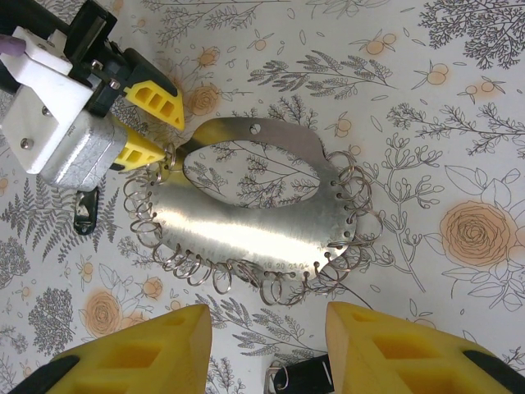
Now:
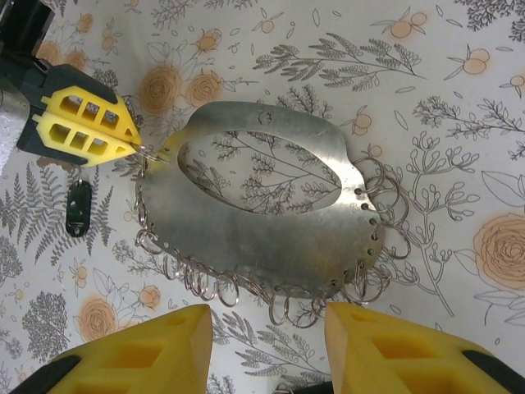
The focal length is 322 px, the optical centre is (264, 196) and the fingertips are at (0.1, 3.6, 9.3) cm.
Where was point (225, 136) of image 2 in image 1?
[224, 141]
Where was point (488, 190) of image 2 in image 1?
[451, 181]
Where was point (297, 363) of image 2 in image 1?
[289, 341]
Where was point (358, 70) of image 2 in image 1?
[339, 81]
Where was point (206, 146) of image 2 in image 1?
[206, 149]
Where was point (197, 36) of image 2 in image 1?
[198, 53]
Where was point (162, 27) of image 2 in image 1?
[166, 45]
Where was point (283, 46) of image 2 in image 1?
[274, 61]
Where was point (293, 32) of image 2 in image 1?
[283, 49]
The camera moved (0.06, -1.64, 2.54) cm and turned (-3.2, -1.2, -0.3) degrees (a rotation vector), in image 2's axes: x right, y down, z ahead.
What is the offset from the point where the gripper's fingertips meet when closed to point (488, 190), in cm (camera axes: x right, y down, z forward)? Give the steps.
Match in image 1: (451, 181)
Lens distortion: small
With the camera's turn undone = (451, 181) rotated by (3.2, 1.2, 0.3) degrees = (461, 164)
Disparity in x = 461 − 488 = -27 px
Pixels from centre = 461 − 264 = 197 px
Depth = (focal length × move right − pixels from centre × move ahead) / disparity = (322 × 0.06 − 197 × 2.54) / (-27) = (19.32 − 500.38) / (-27) = -481.06 / (-27) = 17.8 cm
Right of the camera ≈ 12.6 cm
Down from the camera ≈ -0.4 cm
From the fingertips = (right, down, depth) − fingertips = (12.6, -0.4, 17.8) − (0.1, 3.6, 9.3) = (12.5, -4.0, 8.5) cm
Would the fingertips close on that exact spot? no
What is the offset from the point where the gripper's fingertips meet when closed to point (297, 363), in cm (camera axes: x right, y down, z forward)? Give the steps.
Match in image 1: (289, 341)
Lens distortion: small
With the camera's turn undone = (289, 341) rotated by (3.2, 1.2, 0.3) degrees = (294, 320)
Disparity in y = 320 − 363 = -43 px
Pixels from centre = 320 − 196 = 124 px
Depth = (focal length × move down − pixels from centre × move ahead) / disparity = (322 × (-1.64) − 124 × 2.54) / (-43) = (-528.08 − 314.96) / (-43) = -843.04 / (-43) = 19.6 cm
Right of the camera = (x − centre x) × depth / focal length = (297 − 264) × 19.6 / 322 = 2.0 cm
Down from the camera = (y − centre y) × depth / focal length = (363 − 196) × 19.6 / 322 = 10.2 cm
From the fingertips = (right, down, depth) − fingertips = (2.0, 10.2, 19.6) − (0.1, 3.6, 9.3) = (1.9, 6.6, 10.3) cm
Would the fingertips close on that exact spot? no
